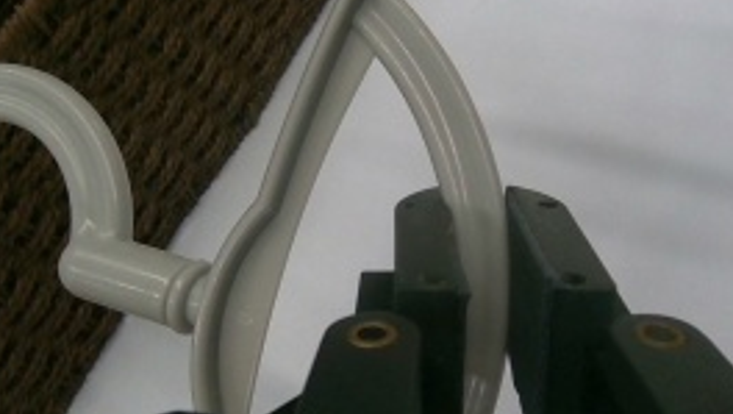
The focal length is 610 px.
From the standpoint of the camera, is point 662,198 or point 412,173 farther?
point 412,173

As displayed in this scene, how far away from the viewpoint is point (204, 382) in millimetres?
95

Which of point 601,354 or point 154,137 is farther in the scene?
point 154,137

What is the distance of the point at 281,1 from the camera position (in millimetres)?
318

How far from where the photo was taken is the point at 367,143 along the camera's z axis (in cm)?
28.7

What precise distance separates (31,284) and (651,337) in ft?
0.868

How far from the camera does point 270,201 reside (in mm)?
95

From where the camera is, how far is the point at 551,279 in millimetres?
74

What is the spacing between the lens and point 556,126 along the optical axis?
0.249 meters

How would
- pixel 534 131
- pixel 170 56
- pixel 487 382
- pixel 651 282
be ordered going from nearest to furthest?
pixel 487 382, pixel 651 282, pixel 534 131, pixel 170 56

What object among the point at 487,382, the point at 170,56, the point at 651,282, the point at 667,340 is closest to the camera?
the point at 667,340

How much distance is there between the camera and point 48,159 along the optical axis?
25.6cm

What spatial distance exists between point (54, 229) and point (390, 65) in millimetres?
221

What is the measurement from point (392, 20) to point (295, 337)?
0.630ft

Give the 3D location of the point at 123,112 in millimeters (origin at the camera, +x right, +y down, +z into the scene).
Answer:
(-105, -41, 274)

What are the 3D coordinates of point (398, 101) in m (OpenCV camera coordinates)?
(0.016, -0.051, 0.289)

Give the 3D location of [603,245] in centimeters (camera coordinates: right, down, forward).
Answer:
(8.9, 1.5, 22.0)

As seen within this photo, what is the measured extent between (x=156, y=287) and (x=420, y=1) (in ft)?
0.842

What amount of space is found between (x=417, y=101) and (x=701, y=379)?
0.055 meters

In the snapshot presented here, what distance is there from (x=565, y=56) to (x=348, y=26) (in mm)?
194

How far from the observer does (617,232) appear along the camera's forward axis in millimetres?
220

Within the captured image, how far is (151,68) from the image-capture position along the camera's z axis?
276 millimetres

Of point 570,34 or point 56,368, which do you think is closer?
point 570,34
